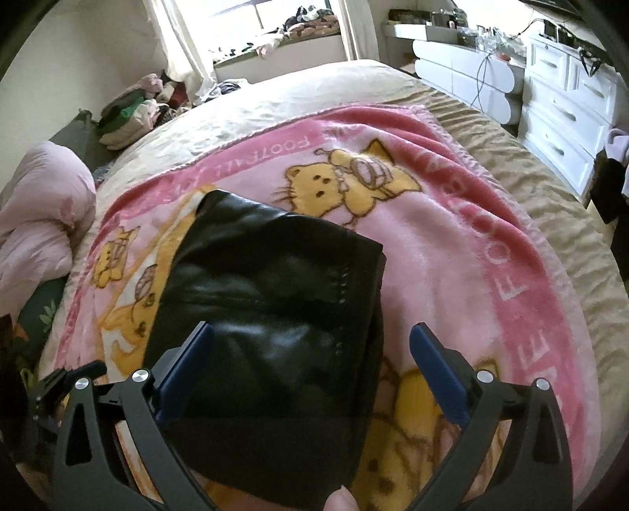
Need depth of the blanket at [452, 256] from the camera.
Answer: 23.6 centimetres
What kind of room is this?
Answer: It looks like a bedroom with a large bed in the middle.
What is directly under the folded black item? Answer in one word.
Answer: Blanket
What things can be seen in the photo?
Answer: There is a folded black leather-like item, a pink cartoon blanket, a bed, pillows, piles of clothes, white drawers, a curtain and a window.
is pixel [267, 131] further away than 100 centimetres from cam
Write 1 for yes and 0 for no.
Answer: 0
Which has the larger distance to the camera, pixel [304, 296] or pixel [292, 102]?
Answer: pixel [292, 102]
